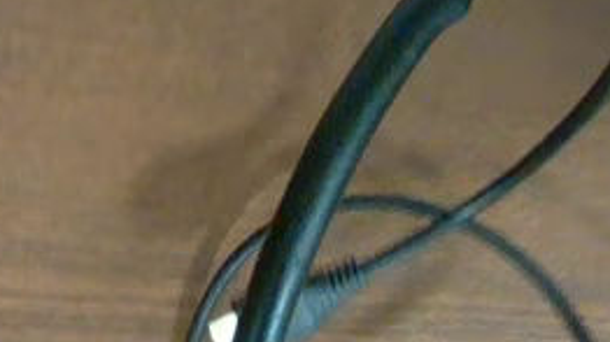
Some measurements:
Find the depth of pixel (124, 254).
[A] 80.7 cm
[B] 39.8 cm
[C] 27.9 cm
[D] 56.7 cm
C
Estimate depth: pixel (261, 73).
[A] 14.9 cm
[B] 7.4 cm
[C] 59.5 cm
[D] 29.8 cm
D
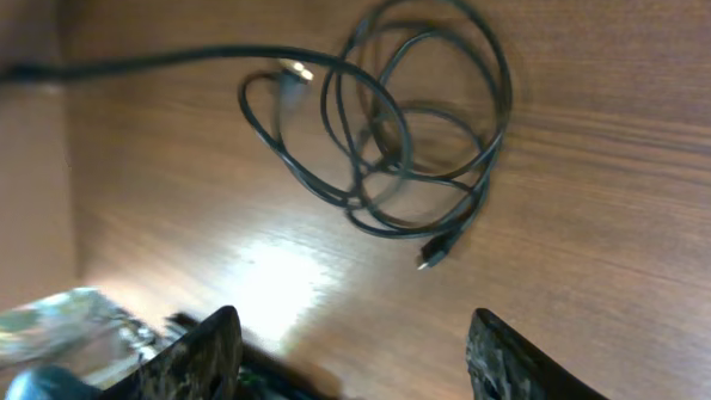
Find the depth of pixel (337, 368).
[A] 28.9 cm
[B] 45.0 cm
B
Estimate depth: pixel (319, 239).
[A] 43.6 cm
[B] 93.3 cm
A
